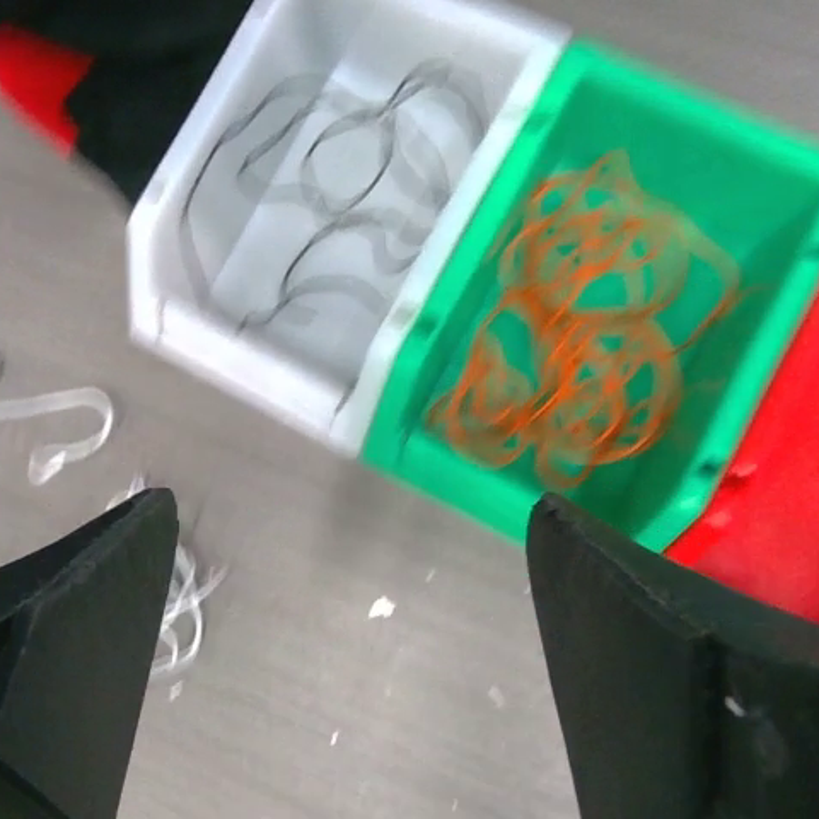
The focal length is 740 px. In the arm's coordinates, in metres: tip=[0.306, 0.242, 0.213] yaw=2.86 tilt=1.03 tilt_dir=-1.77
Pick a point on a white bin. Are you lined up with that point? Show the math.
White bin: pixel (347, 197)
Going straight down, the gripper lands at: (408, 523)
Error right in the picture ≈ -0.027 m
Error up in the picture ≈ 0.154 m
Picture right, in the arm's axes = (cos(yaw), sin(yaw)) = (cos(2.86), sin(2.86)) = (-0.961, 0.278)
Picture up, in the arm's axes = (-sin(yaw), cos(yaw)) = (-0.278, -0.961)
Move = error right × picture right + error up × picture up = -0.027 × (-0.961, 0.278) + 0.154 × (-0.278, -0.961) = (-0.017, -0.155) m
Goal = tip + move = (0.306, 0.242) + (-0.017, -0.155) = (0.289, 0.087) m
Length of the move = √((-0.017)² + (-0.155)²) = 0.156 m
Lined up (within 0.02 m)? 0.156 ≥ 0.02, so no
